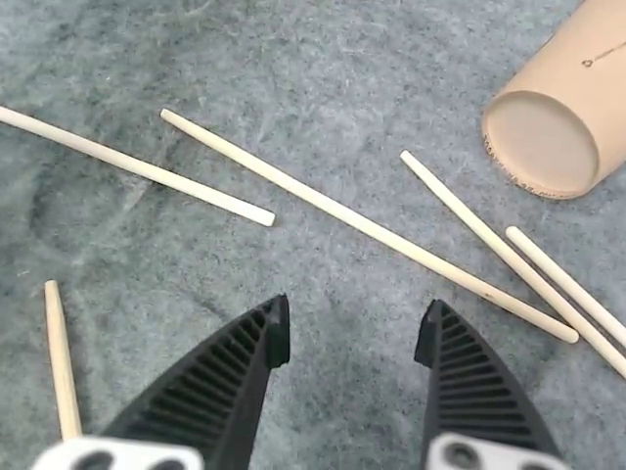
I want to know how far the surface at (x=44, y=365) is from the chopsticks seen at (x=362, y=225). Reply in plain English. Roughly 12.7cm in a straight line.
quick check: the surface at (x=240, y=270) or the surface at (x=229, y=83) closer to cam? Reply in plain English. Looks like the surface at (x=240, y=270).
Please give distance of the surface at (x=240, y=270) from the surface at (x=382, y=20). Reply in plain English. My estimate is 15.3cm.
Quick one: depth of the chopsticks seen at (x=362, y=225)? Reply in plain English. I'd estimate 18.2cm.
I want to know how far the surface at (x=231, y=280) is from the camera. Reply in plain English. Maybe 17.1cm.
camera to the surface at (x=382, y=20) distance pls
Reply in plain English. It's 23.2cm away.
